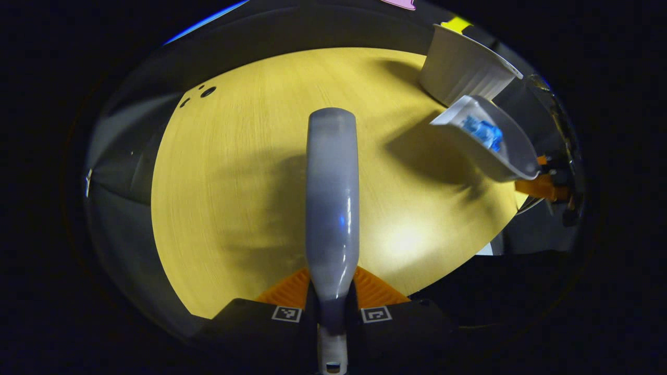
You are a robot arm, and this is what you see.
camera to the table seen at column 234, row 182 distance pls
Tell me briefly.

The distance from the camera to the table seen at column 234, row 182 is 209 millimeters.

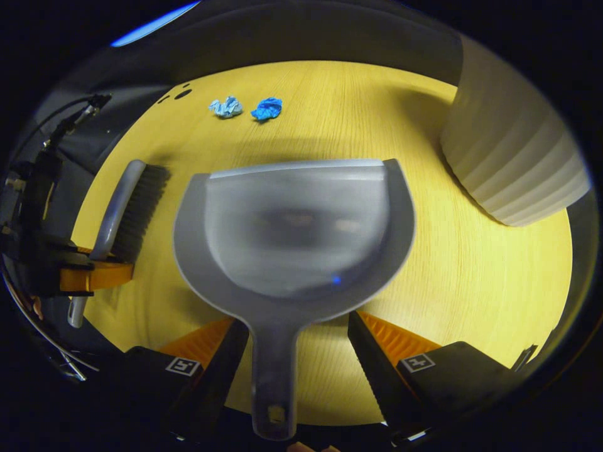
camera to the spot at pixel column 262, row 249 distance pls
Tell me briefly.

The distance from the camera to the spot at pixel column 262, row 249 is 171 millimeters.

